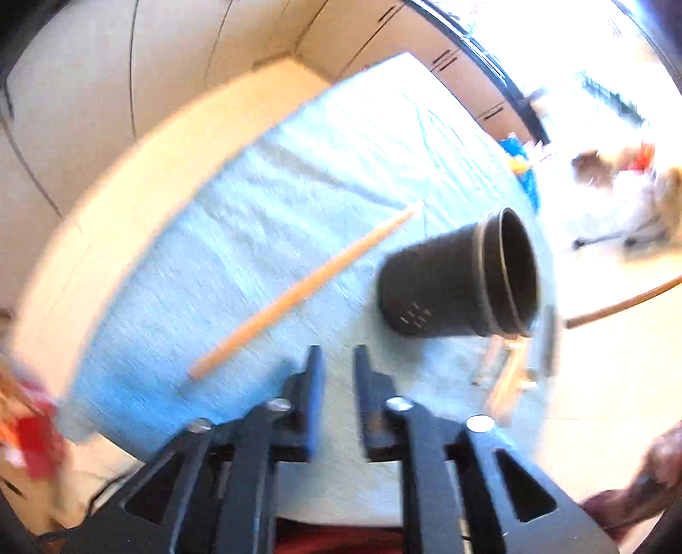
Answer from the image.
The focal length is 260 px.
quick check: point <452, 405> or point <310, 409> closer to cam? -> Point <310, 409>
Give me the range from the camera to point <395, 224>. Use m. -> 0.232 m
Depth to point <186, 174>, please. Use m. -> 0.780 m
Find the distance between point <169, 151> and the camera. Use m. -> 0.753 m
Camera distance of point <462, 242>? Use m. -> 0.127 m
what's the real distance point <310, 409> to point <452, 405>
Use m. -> 0.214 m
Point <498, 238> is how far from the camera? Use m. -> 0.112 m
